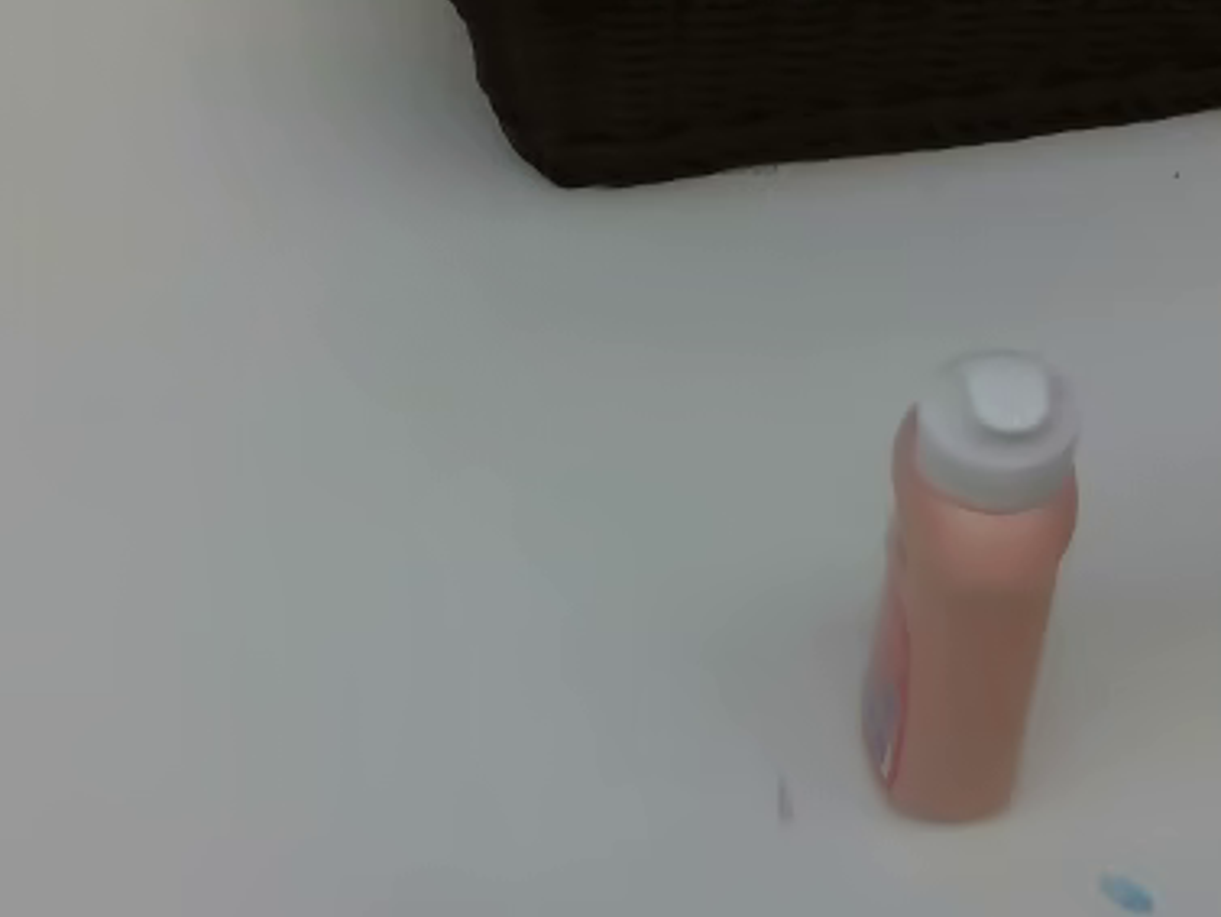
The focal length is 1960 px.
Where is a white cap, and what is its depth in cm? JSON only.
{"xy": [995, 435], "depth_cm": 34.2}
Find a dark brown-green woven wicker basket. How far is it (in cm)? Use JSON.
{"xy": [921, 30], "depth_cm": 52.9}
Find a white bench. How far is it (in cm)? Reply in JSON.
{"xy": [50, 452], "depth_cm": 50.6}
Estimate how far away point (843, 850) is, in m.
0.419
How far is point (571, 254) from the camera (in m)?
0.548
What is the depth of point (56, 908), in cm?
41.8
